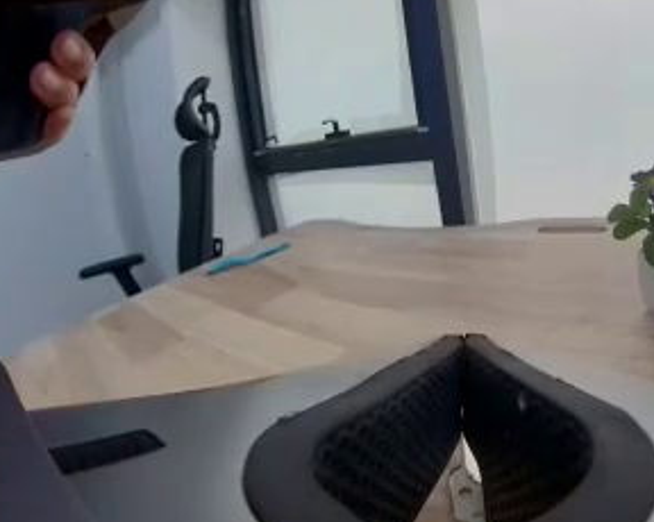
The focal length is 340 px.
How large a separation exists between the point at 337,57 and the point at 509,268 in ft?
3.28

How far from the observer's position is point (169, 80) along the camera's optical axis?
50.11 inches

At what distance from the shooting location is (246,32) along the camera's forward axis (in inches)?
50.55

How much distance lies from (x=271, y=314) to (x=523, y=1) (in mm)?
935

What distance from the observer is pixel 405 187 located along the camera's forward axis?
3.539 ft

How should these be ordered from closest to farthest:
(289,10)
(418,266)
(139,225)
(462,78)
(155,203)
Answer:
(418,266), (462,78), (289,10), (155,203), (139,225)

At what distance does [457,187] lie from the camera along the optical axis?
0.87m

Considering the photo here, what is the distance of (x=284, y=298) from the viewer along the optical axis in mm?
542

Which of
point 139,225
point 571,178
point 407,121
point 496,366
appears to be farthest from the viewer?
point 139,225

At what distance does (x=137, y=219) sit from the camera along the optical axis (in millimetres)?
1923

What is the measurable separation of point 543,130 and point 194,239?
39.83 inches

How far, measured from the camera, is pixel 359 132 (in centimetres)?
114.7

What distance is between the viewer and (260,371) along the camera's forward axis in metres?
0.39

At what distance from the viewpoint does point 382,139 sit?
1.04 meters

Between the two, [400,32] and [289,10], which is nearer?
[400,32]

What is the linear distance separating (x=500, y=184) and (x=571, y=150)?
0.23m

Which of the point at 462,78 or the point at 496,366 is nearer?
the point at 496,366

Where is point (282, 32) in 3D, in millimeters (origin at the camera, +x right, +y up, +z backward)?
(-231, 868, -1207)

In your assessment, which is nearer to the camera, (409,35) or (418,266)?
(418,266)

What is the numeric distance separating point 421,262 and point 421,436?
463 mm

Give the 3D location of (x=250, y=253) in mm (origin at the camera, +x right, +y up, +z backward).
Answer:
(-166, 15, -795)

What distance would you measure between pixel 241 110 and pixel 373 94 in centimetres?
64.2

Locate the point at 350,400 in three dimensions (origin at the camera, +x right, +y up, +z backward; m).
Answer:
(0.004, -0.032, -0.081)
